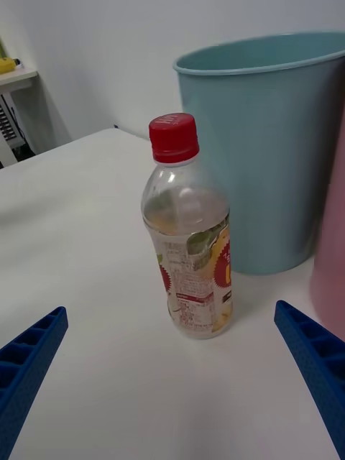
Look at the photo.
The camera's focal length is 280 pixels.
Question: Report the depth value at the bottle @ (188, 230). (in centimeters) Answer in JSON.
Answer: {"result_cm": 19}

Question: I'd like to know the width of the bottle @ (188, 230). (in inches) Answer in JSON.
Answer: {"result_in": 2}

